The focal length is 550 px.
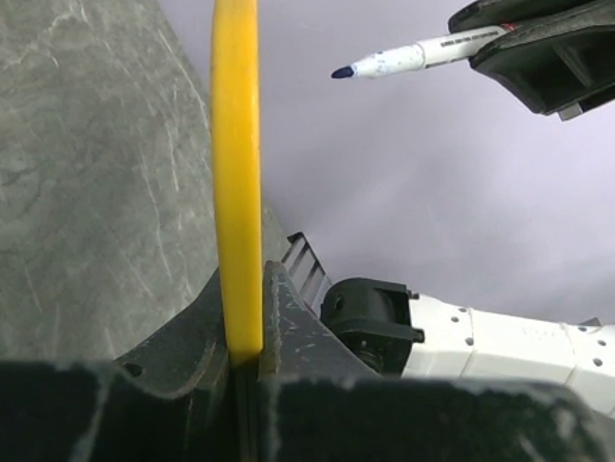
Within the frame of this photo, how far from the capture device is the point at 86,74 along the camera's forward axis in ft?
1.49

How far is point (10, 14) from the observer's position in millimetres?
397

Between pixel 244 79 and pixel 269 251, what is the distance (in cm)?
59.6

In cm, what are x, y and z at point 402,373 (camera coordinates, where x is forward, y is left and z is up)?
(43.2, -7.3, -10.9)

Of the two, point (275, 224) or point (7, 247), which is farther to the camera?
point (275, 224)

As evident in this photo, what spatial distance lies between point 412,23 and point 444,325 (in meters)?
0.38

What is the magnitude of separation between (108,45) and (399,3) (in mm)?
339

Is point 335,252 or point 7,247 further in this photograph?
point 335,252

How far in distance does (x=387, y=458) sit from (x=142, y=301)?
15.68 inches

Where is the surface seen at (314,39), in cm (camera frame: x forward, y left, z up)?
(66.9, -0.8, 23.7)

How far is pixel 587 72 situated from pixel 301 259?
52.2cm

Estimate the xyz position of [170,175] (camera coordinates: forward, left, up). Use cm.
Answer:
(51.5, 13.1, 5.3)

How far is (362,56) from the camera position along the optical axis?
66.7 cm

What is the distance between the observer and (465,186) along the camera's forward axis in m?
0.71

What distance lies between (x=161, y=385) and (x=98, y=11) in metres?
0.54

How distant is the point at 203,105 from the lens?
65.0cm

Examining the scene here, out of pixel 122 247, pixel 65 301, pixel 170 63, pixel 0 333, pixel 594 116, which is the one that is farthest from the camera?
pixel 594 116

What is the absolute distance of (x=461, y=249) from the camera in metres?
0.74

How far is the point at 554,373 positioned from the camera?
1.418 feet

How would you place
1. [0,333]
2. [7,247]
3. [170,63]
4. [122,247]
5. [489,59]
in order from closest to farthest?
[489,59] < [0,333] < [7,247] < [122,247] < [170,63]

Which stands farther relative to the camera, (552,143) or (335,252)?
(335,252)

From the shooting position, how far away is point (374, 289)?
461mm

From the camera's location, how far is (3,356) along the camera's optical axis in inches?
11.27
